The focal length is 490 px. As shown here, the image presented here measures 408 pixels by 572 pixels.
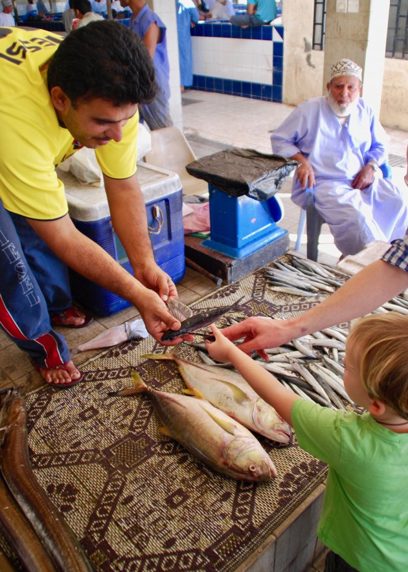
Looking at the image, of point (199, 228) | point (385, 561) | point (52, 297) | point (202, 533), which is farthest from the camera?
point (199, 228)

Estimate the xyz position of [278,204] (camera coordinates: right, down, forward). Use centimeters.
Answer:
(64, -70, 416)

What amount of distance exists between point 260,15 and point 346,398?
35.3ft

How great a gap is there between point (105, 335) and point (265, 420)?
1.33 m

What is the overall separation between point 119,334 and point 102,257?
96cm

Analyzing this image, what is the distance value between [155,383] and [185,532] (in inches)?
38.9

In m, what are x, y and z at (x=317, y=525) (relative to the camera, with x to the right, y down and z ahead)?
(0.54, 1.13, 2.31)

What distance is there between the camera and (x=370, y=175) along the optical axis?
14.0ft

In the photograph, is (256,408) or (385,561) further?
(256,408)

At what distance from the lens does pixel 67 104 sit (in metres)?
2.19

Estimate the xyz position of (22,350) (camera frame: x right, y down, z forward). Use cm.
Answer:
(-116, 41, 313)

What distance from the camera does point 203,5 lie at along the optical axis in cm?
1391

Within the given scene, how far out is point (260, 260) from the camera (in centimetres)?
414

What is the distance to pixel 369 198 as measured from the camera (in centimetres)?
425

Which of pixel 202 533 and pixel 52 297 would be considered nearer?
pixel 202 533

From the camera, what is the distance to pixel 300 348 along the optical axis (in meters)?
3.05

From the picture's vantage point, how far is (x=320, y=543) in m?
2.39

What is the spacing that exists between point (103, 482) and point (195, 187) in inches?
149

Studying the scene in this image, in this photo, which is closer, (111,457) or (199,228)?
(111,457)

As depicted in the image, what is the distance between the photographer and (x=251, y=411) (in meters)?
2.54

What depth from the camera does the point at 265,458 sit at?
2.26m

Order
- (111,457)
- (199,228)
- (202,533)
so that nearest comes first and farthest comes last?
1. (202,533)
2. (111,457)
3. (199,228)

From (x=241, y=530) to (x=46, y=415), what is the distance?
4.21 ft
